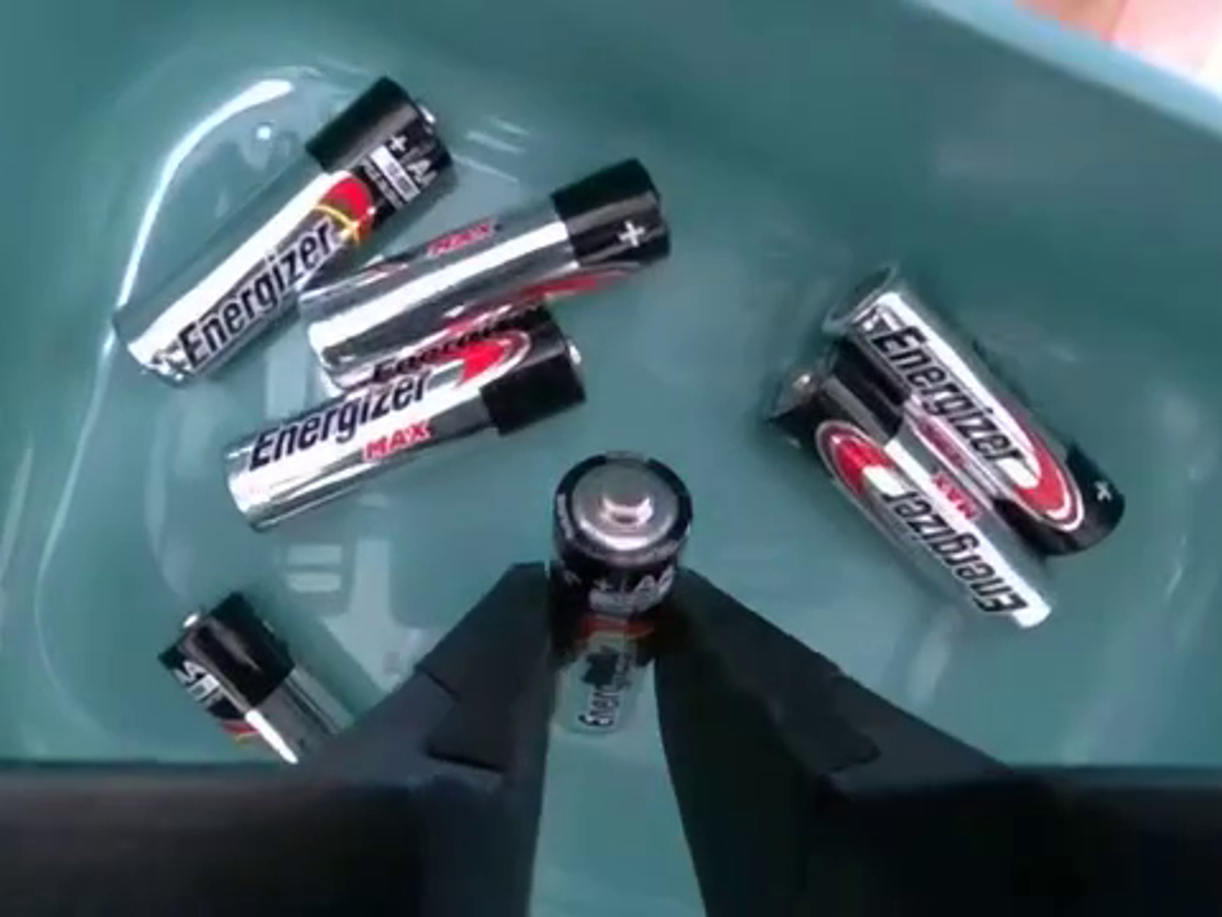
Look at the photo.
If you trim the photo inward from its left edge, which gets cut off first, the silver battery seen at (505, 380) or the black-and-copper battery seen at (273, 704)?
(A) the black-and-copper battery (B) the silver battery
A

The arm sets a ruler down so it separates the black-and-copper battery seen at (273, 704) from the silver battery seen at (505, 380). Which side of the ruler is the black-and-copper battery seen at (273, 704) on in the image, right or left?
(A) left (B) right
A

